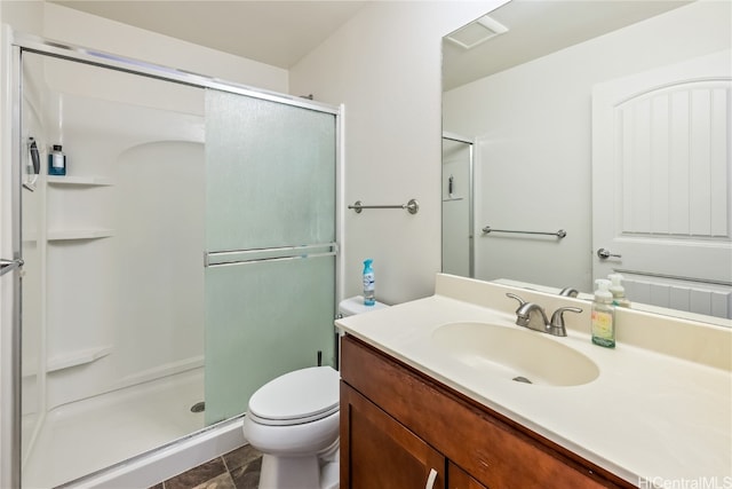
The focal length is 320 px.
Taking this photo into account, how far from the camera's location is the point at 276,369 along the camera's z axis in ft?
5.85

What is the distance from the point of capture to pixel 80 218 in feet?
6.04

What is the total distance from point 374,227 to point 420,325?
81cm

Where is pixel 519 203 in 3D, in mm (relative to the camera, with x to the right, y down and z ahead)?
(556, -149, 1173)

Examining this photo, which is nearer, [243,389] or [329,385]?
[329,385]

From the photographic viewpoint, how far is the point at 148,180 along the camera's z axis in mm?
2109

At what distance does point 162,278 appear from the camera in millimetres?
2172

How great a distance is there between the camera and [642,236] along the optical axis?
2.94 ft

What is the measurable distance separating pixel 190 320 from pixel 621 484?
2.42 meters

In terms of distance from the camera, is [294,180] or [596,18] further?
[294,180]

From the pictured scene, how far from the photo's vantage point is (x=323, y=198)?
1912 mm

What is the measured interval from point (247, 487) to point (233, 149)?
151 centimetres

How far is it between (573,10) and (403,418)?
1311mm

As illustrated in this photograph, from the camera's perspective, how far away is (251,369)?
5.55ft

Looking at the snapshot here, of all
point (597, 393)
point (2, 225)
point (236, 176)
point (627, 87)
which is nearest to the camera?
point (597, 393)

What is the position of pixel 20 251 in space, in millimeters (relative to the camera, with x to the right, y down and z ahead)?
(-1225, 24, 1148)

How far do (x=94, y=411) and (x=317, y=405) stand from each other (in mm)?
1499

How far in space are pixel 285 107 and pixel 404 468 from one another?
1676mm

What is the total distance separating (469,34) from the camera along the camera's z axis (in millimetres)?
1269

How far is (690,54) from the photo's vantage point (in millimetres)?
813

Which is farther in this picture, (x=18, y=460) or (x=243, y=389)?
(x=243, y=389)

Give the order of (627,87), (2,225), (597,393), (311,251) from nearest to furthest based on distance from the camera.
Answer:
(597,393)
(627,87)
(2,225)
(311,251)

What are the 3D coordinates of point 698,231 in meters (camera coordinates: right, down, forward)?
(0.83, -0.03, 0.81)
